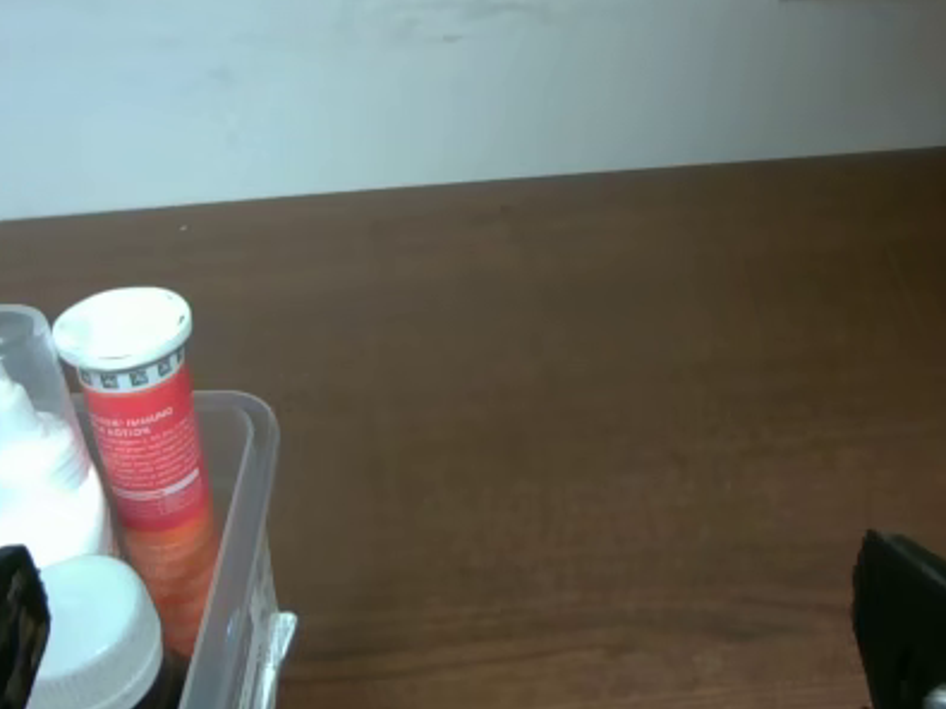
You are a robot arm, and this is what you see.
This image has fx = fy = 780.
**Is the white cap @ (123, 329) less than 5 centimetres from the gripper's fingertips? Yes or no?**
No.

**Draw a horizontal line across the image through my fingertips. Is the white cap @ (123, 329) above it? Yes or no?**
Yes.

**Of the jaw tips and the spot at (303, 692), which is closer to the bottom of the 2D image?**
The spot at (303, 692).

